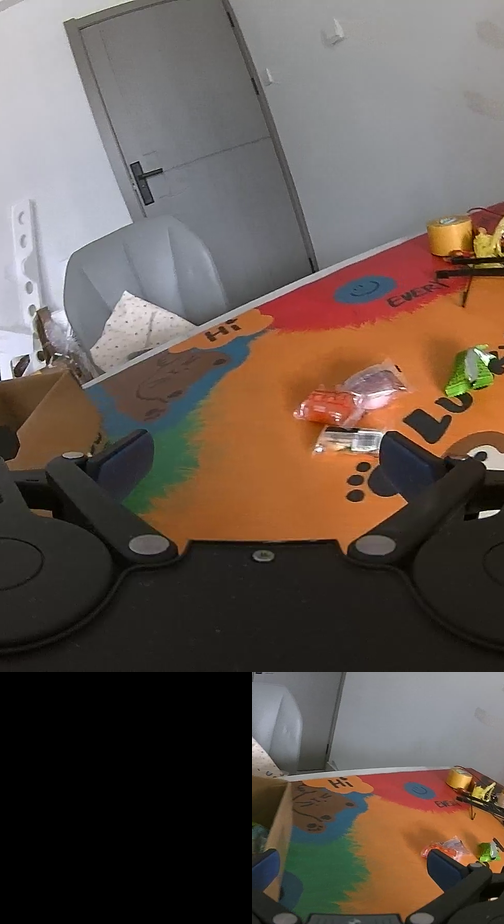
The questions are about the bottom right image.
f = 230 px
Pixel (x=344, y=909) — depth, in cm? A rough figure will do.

About 26 centimetres.

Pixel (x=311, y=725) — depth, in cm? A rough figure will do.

About 194 centimetres.

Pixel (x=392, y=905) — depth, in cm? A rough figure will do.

About 29 centimetres.

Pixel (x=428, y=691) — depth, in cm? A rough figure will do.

About 123 centimetres.

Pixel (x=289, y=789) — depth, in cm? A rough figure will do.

About 28 centimetres.

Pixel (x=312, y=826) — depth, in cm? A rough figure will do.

About 39 centimetres.

